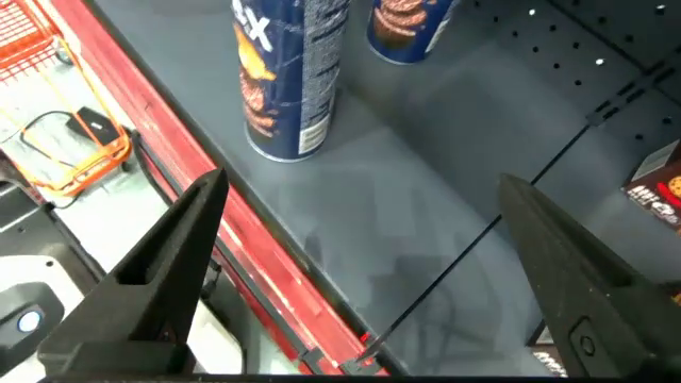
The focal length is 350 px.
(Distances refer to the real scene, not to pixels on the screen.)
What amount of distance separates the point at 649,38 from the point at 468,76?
130mm

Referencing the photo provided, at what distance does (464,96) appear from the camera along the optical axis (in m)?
0.320

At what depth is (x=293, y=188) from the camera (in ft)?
0.857

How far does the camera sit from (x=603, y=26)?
276mm

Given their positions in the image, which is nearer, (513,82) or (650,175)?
(650,175)

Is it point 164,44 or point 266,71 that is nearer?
point 266,71

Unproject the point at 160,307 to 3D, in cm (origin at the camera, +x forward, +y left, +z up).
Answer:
(7.3, 3.8, -2.5)

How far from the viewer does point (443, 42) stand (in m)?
0.346

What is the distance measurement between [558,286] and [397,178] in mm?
192

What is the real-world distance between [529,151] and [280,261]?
0.231 metres

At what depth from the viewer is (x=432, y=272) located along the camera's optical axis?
0.247 meters

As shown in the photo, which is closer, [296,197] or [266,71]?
[266,71]

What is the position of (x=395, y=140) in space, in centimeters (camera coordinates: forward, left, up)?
(29.0, -4.6, 4.2)

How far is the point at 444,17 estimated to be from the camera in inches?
11.01

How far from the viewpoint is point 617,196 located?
0.292m

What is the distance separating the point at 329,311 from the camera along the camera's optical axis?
0.237 metres

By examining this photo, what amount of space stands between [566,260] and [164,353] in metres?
0.089
